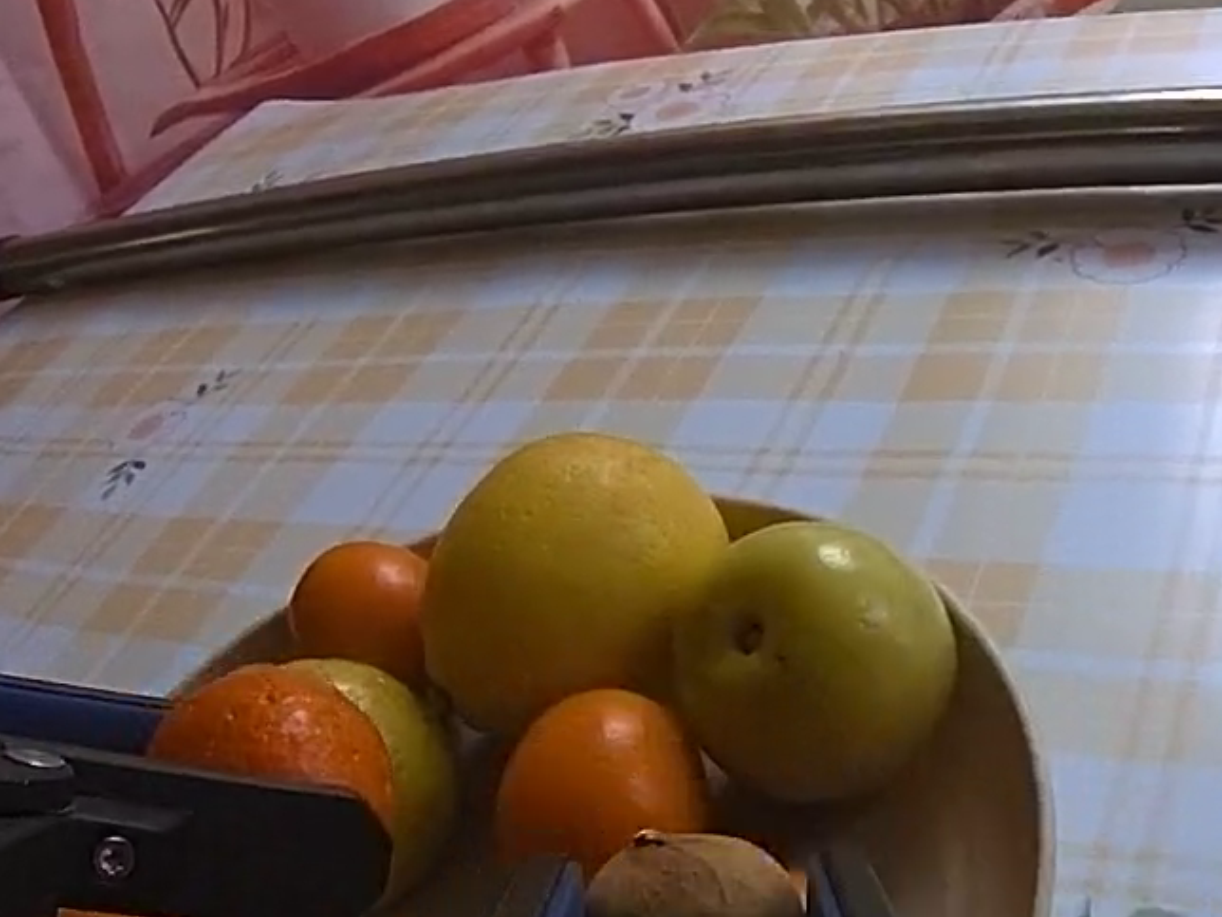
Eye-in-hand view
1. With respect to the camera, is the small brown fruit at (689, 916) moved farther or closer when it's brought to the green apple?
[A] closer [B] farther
B
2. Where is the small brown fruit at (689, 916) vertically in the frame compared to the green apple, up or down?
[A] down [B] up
A
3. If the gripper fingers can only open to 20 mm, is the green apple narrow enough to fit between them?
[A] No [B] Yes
A
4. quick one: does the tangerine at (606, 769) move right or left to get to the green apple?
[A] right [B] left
A
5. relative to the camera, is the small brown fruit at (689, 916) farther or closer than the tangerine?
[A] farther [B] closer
B
